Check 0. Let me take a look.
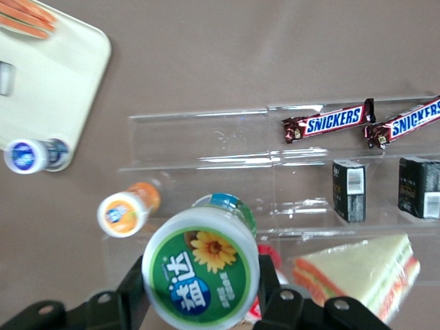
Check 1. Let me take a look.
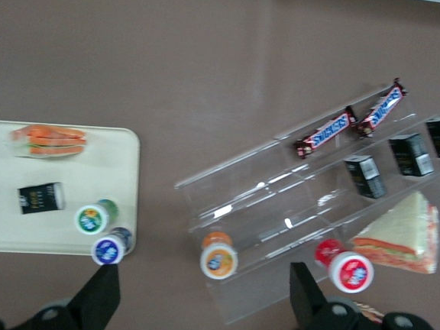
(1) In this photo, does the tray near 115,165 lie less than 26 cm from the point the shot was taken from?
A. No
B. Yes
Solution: A.
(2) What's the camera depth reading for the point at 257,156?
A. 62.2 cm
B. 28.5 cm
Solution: A.
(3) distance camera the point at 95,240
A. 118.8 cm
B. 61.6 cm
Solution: B.
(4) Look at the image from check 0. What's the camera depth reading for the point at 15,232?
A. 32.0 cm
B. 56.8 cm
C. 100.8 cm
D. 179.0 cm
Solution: B.
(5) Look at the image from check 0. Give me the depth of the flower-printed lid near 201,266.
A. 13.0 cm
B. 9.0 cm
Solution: A.
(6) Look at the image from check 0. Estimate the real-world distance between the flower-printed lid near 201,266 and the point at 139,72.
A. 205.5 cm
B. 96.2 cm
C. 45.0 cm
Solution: C.
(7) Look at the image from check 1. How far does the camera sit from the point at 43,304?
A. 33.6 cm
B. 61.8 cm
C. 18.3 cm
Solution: B.
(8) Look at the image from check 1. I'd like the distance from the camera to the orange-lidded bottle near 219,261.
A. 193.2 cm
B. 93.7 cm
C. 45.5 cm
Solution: C.
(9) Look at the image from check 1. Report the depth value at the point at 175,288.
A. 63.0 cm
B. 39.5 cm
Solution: A.
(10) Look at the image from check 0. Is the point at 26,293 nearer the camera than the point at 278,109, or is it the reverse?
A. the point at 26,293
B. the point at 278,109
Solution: B.
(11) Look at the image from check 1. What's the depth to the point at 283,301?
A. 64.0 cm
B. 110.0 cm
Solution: A.
